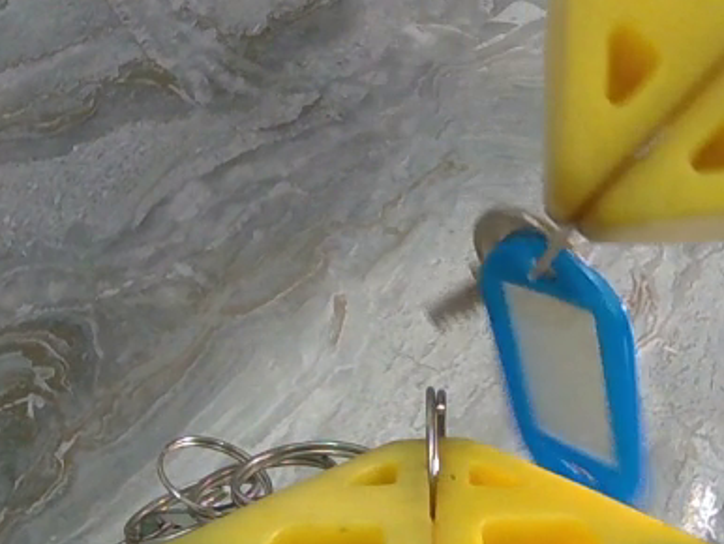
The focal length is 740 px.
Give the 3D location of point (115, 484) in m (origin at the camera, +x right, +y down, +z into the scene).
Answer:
(-0.090, 0.078, 0.285)

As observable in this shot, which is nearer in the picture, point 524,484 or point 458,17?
point 524,484

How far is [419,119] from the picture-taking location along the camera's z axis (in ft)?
1.268

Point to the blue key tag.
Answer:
(563, 364)

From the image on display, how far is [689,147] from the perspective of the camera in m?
0.062

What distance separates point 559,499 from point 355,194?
0.292 metres

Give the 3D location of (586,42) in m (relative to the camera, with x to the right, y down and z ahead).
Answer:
(0.020, -0.021, 0.063)

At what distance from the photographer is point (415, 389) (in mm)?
309

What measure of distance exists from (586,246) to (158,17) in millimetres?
267

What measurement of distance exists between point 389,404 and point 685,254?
0.166 metres

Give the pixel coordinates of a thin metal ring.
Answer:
[434, 415]

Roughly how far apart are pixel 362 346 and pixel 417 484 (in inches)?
9.40

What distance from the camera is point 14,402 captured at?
29.8cm

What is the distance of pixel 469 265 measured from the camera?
0.341m

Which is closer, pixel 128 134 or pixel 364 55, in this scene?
pixel 128 134

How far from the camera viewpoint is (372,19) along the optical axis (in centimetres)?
42.5

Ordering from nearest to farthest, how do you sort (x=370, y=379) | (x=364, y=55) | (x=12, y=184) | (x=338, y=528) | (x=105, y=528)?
(x=338, y=528)
(x=105, y=528)
(x=370, y=379)
(x=12, y=184)
(x=364, y=55)

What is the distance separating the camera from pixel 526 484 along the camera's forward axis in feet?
0.256

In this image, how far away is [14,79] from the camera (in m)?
0.383
